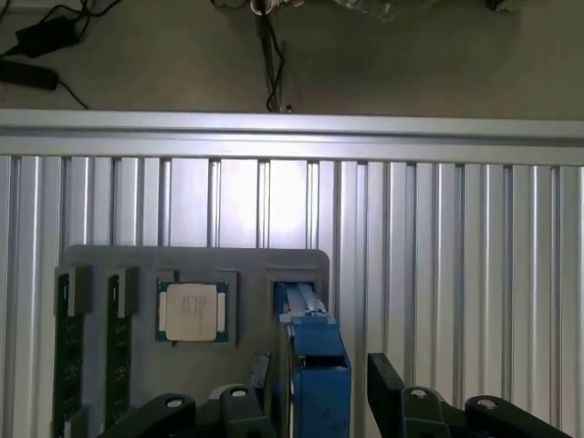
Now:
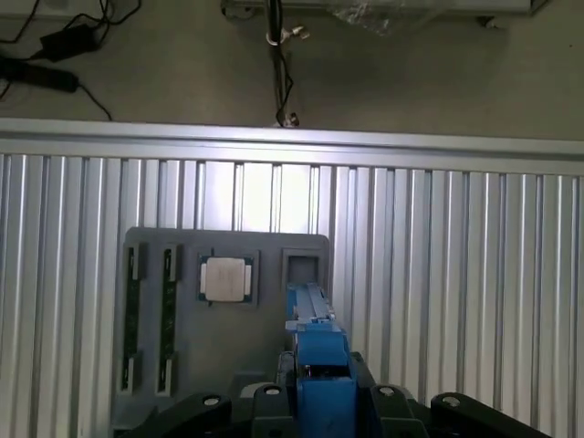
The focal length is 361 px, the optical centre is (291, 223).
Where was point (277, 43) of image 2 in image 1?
[263, 13]
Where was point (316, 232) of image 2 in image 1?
[315, 246]
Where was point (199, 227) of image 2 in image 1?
[165, 243]
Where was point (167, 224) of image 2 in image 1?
[123, 240]
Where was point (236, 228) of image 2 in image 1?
[214, 243]
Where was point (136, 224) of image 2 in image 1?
[83, 241]
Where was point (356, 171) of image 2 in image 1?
[366, 166]
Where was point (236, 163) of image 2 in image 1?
[212, 160]
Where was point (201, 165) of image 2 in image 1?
[166, 163]
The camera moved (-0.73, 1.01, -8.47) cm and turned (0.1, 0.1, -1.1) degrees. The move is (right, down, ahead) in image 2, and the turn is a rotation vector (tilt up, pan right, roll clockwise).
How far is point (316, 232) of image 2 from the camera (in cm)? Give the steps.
Same point in image 1: (315, 246)
Lens distortion: small
Corrected for the turn = (315, 246) rotated by (-0.1, -0.1, 1.1) degrees = (314, 247)
Parallax in y = 247 − 232 = 15 px
Pixels from centre = 247 − 223 = 24 px
Depth = (focal length × move down − pixels from centre × move ahead) ÷ parallax = (361 × 1.01 − 24 × (-8.47)) ÷ 15 = (364.61 − (-203.28)) ÷ 15 = 567.89 ÷ 15 = 37.9 cm
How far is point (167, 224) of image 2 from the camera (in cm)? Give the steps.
Same point in image 1: (123, 240)
Lens distortion: small
Corrected for the turn = (123, 240) rotated by (-0.1, -0.1, 1.1) degrees = (122, 237)
Parallax in x = 122 − 167 = -45 px
Pixels from centre = 122 − 291 = -169 px
Depth = (focal length × move right − pixels from centre × move ahead) ÷ parallax = (361 × (-0.73) − (-169) × (-8.47)) ÷ (-45) = (-263.53 − 1431.43) ÷ (-45) = -1694.96 ÷ (-45) = 37.7 cm
